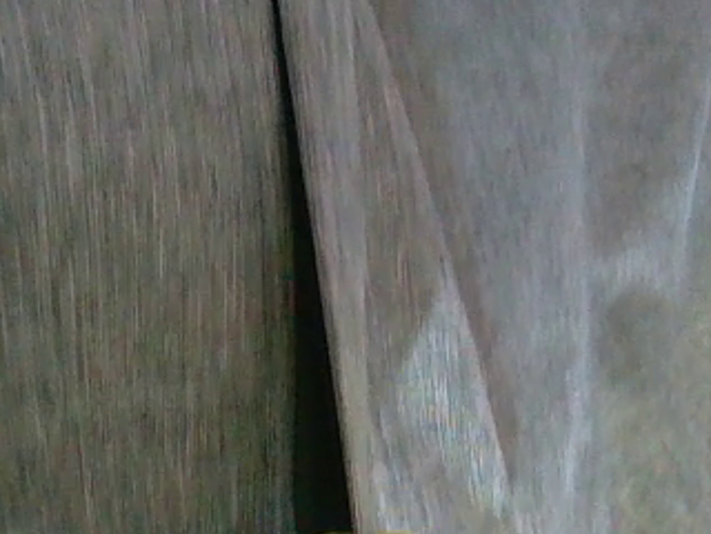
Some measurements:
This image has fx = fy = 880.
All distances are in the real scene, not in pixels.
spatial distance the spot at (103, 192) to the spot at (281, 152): 2.6 centimeters.
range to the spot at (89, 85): 9.6 centimeters.
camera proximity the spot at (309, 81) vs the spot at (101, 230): The spot at (101, 230).
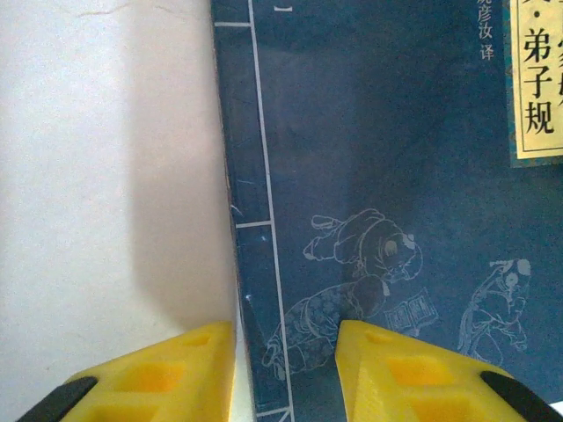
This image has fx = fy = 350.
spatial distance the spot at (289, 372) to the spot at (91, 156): 7.5 centimeters.
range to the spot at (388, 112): 9.6 centimeters.
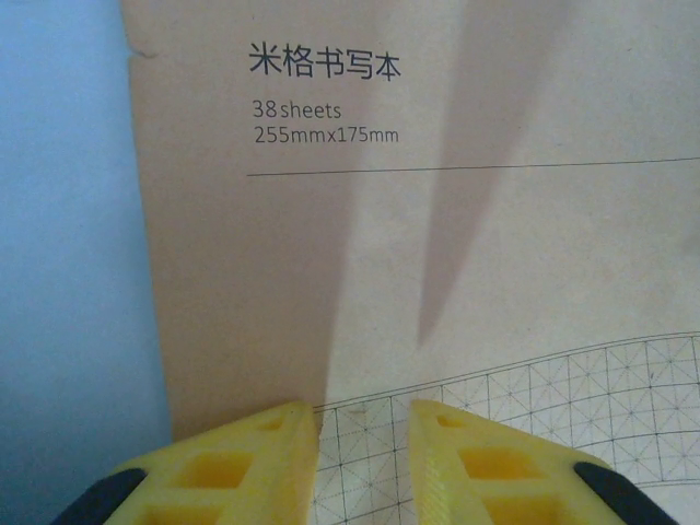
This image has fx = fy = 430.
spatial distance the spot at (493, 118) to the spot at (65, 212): 9.1 centimeters.
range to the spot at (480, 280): 10.2 centimeters.
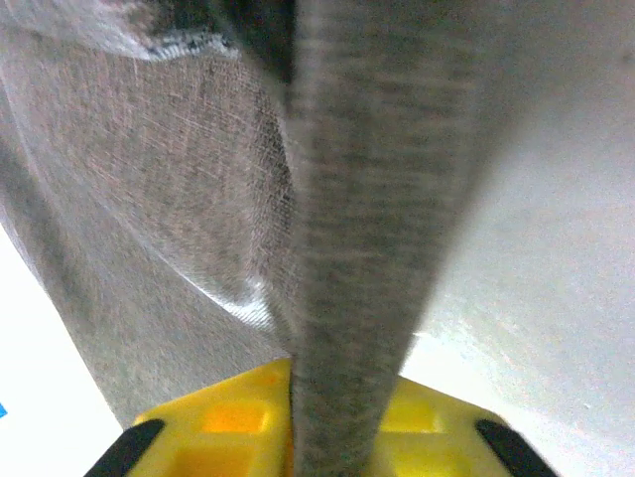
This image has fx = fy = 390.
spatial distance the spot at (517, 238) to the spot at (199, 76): 8.7 centimeters.
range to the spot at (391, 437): 6.0 centimeters.
